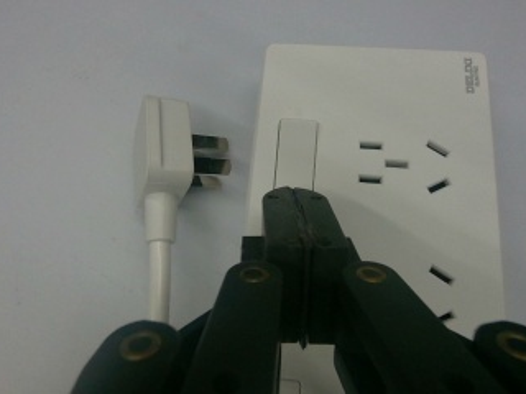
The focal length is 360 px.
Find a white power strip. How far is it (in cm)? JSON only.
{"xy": [373, 123], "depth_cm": 12.8}
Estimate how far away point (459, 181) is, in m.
0.121
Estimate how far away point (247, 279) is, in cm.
7.2
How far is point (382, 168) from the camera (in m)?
0.123
